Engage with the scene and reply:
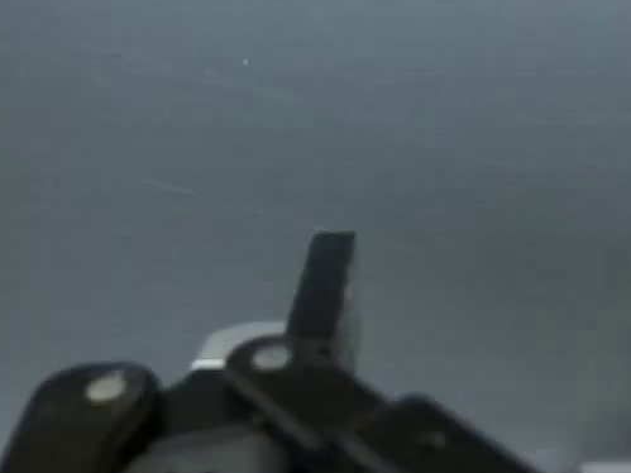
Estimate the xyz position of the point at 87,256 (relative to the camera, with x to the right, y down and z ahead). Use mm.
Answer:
(-110, 9, 476)

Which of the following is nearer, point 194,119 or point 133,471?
point 133,471

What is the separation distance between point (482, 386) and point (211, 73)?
19.2 cm

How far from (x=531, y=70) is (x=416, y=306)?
126 mm

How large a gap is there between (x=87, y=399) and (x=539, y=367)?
34.6 cm

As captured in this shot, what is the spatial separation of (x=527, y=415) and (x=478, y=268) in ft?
0.260

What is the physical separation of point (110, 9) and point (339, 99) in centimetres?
10.9

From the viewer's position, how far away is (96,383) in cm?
11.2

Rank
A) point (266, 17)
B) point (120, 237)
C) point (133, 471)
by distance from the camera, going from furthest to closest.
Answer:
1. point (120, 237)
2. point (266, 17)
3. point (133, 471)

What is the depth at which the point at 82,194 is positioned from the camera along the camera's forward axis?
18.16 inches

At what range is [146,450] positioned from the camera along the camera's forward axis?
11.1cm

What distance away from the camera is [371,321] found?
44.4cm

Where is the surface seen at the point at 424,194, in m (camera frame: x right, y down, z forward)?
(0.048, -0.019, 0.409)

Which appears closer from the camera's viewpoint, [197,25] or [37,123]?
[197,25]

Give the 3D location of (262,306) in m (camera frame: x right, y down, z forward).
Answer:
(-0.024, 0.033, 0.458)

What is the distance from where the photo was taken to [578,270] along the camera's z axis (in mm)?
403

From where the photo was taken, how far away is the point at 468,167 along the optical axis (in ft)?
1.306

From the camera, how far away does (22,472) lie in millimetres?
101

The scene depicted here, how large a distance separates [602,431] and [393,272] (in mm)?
124

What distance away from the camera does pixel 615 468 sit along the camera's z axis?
1.426ft

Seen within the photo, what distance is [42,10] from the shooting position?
42.7 centimetres

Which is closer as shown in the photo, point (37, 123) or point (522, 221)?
point (522, 221)

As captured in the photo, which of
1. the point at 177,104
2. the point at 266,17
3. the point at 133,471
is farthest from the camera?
the point at 177,104
